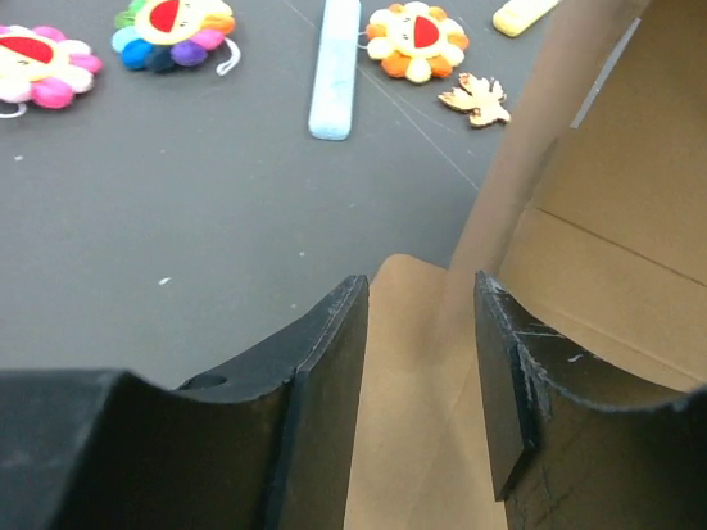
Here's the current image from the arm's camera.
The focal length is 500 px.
- Reading the image from its left edge, does the light blue marker at (331, 100) come later than the yellow marker at (536, 0)?
A: yes
B: no
- B: no
- Should a rope on the yellow marker at (536, 0) be pulled rightwards to centre it in the frame?
A: no
B: yes
- A: no
- If you rotated this photo by 180 degrees, would the yellow marker at (536, 0) be the lower of the two, compared with the light blue marker at (331, 100)?
A: yes
B: no
- A: yes
